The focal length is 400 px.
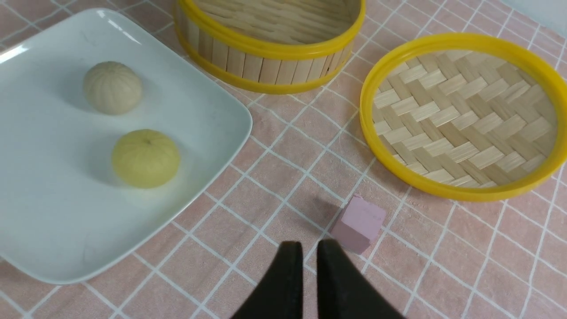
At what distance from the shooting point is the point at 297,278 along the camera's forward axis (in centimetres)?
9.4

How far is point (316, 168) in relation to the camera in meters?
0.42

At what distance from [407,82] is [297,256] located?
0.44 metres

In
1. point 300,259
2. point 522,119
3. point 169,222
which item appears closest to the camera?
point 300,259

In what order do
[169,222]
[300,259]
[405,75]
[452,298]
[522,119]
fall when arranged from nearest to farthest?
[300,259] → [169,222] → [452,298] → [522,119] → [405,75]

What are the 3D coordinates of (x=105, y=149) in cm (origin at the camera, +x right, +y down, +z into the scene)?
(-17.6, -1.6, 38.1)

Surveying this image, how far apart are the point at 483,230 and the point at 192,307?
0.983 feet

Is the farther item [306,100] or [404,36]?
[404,36]

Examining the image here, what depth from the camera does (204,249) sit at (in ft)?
1.17

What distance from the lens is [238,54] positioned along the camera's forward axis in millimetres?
422

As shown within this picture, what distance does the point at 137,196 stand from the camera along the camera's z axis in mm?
364

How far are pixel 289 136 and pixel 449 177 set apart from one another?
0.17 meters

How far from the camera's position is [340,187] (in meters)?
0.41

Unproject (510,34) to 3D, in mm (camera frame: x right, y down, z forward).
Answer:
(335, -203, 621)

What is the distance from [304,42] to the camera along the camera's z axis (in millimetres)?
481

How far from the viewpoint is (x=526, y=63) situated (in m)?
0.47

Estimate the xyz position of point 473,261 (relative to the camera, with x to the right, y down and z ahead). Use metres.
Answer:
(0.179, 0.093, 0.397)

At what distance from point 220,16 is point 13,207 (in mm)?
286

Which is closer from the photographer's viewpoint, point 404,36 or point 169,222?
point 169,222

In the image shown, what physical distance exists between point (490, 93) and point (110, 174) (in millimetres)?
425

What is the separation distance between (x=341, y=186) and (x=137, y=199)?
0.20 meters

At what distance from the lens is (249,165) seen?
0.41 metres

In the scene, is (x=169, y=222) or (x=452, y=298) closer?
(x=169, y=222)
